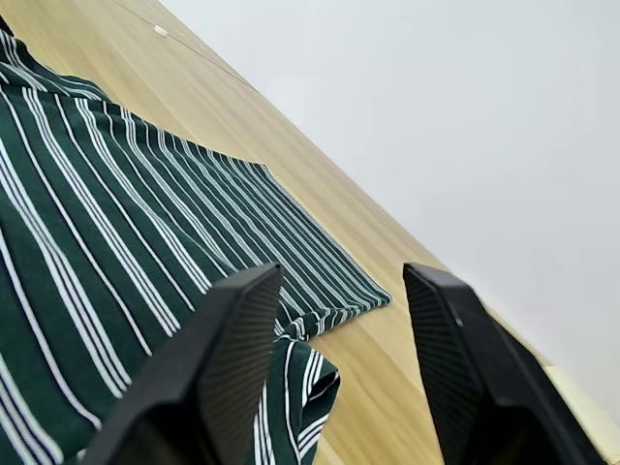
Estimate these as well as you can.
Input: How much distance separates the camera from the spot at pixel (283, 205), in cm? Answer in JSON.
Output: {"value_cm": 40.5}
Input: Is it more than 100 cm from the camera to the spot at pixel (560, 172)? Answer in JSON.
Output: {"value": false}
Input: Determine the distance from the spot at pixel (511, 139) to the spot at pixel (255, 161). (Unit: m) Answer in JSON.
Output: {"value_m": 0.495}
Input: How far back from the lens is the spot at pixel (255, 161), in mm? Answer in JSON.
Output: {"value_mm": 459}
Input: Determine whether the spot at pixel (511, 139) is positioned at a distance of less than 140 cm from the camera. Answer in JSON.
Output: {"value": true}
